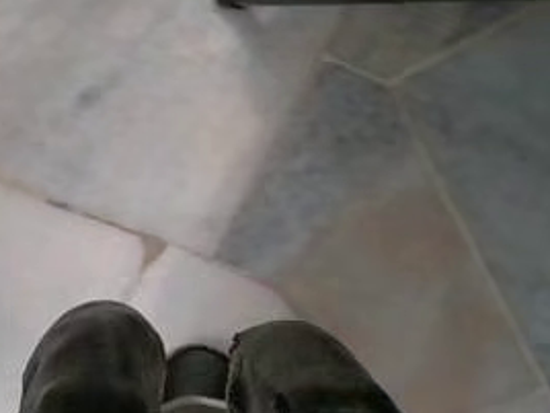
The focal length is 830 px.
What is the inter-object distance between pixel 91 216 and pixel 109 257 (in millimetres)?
35

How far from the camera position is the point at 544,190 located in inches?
26.17

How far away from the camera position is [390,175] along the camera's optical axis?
656 millimetres

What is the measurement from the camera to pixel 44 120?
624 mm

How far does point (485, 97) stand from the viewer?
66.5 centimetres

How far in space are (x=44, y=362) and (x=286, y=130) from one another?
573 millimetres

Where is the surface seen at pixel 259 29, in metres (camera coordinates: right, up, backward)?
(-0.015, 0.133, -0.653)

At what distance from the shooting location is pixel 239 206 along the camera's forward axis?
0.64 meters

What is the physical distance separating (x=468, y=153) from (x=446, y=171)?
21 millimetres

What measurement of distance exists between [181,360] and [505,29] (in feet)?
1.14

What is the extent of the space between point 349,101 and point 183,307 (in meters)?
0.20

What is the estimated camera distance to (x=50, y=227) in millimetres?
622

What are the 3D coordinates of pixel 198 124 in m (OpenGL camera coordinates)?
(-0.061, 0.062, -0.641)

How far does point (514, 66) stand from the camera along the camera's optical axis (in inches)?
26.32

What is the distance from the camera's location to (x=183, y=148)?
63.8 centimetres

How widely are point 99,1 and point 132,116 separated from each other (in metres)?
0.09

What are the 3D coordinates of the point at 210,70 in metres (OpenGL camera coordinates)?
(-0.052, 0.103, -0.646)

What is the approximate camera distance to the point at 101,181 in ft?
2.06
